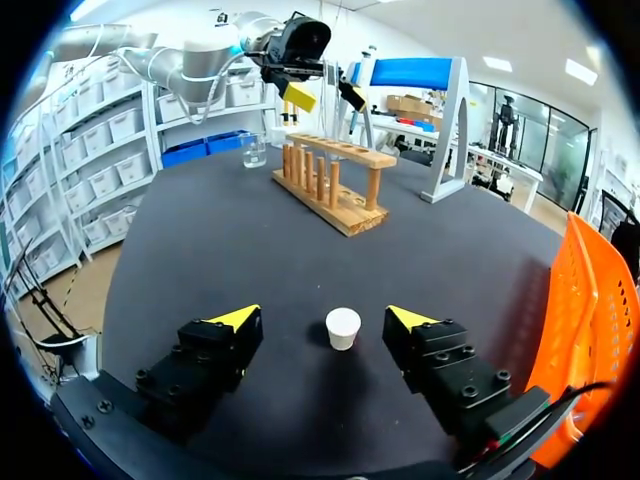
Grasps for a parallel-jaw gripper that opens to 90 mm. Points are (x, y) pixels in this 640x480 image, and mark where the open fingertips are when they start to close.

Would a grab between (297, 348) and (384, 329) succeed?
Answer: Yes

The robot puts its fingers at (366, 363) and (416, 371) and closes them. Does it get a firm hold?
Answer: No

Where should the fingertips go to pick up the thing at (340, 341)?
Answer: [[310, 332], [372, 338]]

